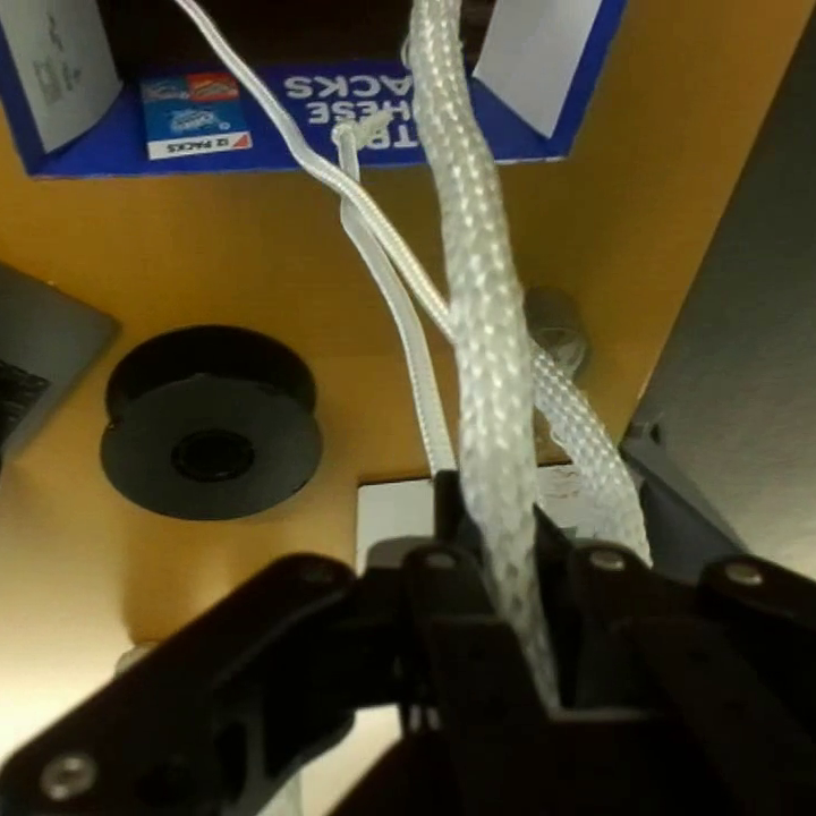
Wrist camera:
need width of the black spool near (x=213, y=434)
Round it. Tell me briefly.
From the image, the width of the black spool near (x=213, y=434) is estimated at 18 cm.
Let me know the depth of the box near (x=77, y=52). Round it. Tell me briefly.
The box near (x=77, y=52) has a depth from the camera of 36 cm.
